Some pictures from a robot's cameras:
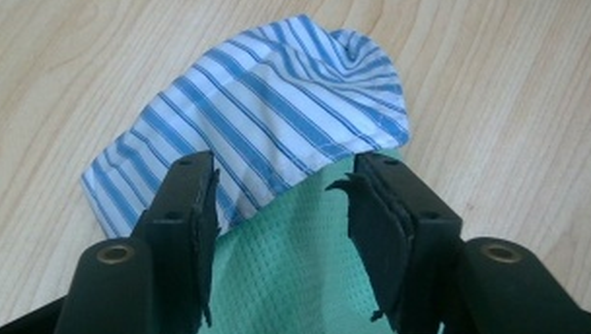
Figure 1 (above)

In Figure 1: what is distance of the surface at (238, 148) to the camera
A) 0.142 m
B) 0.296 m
A) 0.142 m
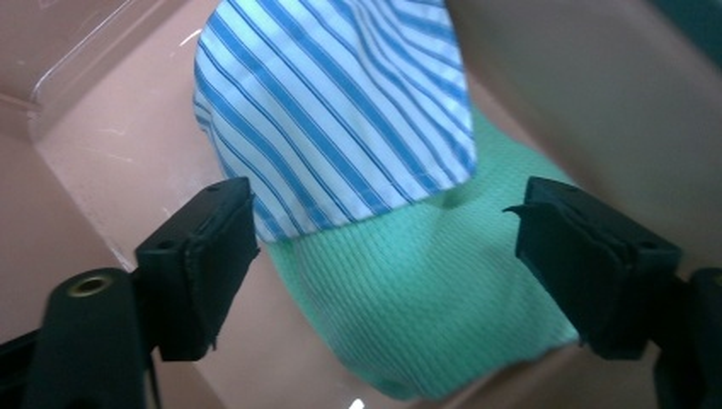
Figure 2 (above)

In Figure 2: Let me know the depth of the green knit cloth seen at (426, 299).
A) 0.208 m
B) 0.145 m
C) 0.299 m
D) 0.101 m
D) 0.101 m
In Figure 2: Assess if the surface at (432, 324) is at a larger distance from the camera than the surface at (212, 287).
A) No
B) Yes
B) Yes
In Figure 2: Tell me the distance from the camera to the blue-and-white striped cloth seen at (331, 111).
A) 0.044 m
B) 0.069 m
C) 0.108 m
C) 0.108 m
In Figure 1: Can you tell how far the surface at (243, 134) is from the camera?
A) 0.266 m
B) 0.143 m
B) 0.143 m
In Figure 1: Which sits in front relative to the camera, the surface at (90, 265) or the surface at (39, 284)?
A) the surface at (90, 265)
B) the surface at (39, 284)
A) the surface at (90, 265)
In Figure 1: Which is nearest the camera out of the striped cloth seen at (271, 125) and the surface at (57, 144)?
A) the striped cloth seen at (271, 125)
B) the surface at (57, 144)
A) the striped cloth seen at (271, 125)
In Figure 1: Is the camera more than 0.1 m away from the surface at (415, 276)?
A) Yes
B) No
B) No
